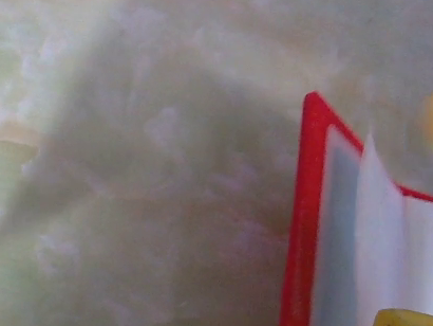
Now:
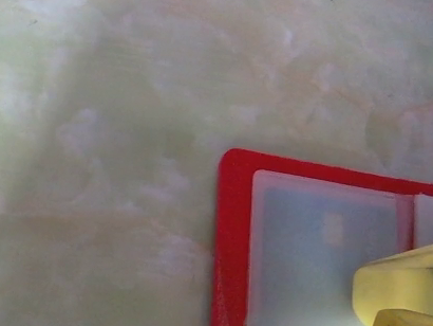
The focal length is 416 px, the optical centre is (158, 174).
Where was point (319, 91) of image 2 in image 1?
[363, 99]
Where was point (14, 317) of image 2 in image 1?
[112, 287]
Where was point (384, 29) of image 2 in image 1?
[416, 47]
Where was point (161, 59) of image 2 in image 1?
[228, 68]
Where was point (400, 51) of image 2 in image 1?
[431, 67]
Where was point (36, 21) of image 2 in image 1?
[124, 32]
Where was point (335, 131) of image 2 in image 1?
[379, 134]
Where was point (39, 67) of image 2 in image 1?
[128, 70]
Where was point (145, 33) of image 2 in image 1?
[214, 45]
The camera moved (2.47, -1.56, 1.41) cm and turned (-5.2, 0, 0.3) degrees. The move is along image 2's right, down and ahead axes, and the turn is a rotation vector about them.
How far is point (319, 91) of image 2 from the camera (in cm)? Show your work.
In image 1: (363, 99)
Lens distortion: small
Corrected for the turn = (363, 99) rotated by (5.2, 0, -0.3) degrees = (367, 58)
Disparity in x = 367 - 319 = 48 px
Pixels from centre = 367 - 158 = 209 px
Depth = (focal length · move right - pixels from centre · move ahead) / disparity = (416 · 2.47 - 209 · 1.41) / 48 = (1027.52 - 294.69) / 48 = 732.83 / 48 = 15.3 cm
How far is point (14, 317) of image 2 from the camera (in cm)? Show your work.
In image 1: (112, 287)
Lens distortion: small
Corrected for the turn = (112, 287) rotated by (5.2, 0, -0.3) degrees = (113, 248)
Disparity in x = 113 - 14 = 99 px
Pixels from centre = 113 - 158 = -45 px
Depth = (focal length · move right - pixels from centre · move ahead) / disparity = (416 · 2.47 - (-45) · 1.41) / 99 = (1027.52 - (-63.45)) / 99 = 1090.97 / 99 = 11.0 cm
